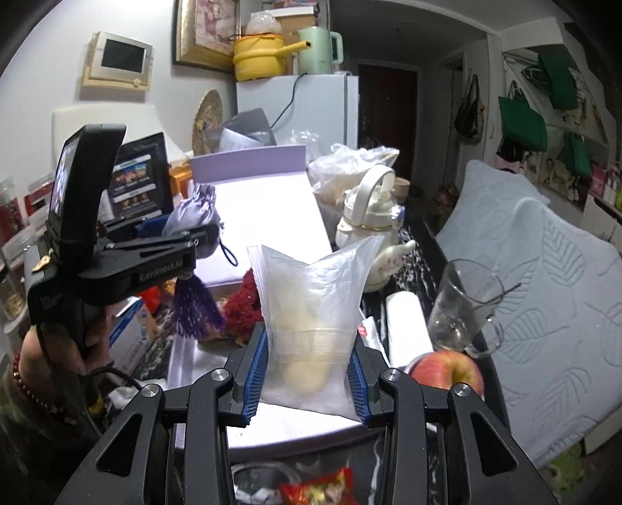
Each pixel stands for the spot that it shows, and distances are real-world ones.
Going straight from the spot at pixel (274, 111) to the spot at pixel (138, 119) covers 56.7 cm.
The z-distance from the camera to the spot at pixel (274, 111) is 83.3 cm.
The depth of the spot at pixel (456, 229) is 73.7 cm.
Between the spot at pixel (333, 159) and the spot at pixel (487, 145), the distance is 167.3 cm.
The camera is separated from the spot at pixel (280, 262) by 11.0 cm.
